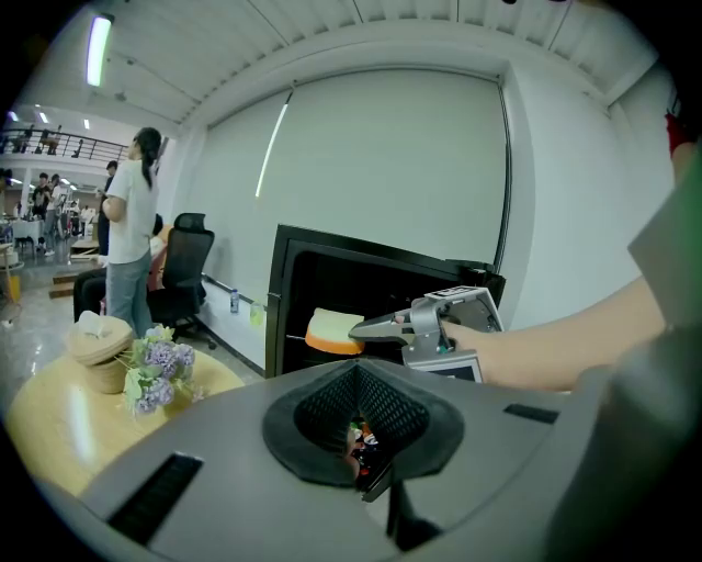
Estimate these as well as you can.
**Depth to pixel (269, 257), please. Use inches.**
Approximately 47.6 in.

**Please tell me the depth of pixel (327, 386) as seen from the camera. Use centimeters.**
The camera is 7.5 cm from pixel (327, 386).

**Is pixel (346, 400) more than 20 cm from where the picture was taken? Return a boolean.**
False

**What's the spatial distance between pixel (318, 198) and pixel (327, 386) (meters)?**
1.131 m or so.

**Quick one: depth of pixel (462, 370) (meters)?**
Roughly 0.117 m from the viewpoint.

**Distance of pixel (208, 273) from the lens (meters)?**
About 1.546 m.

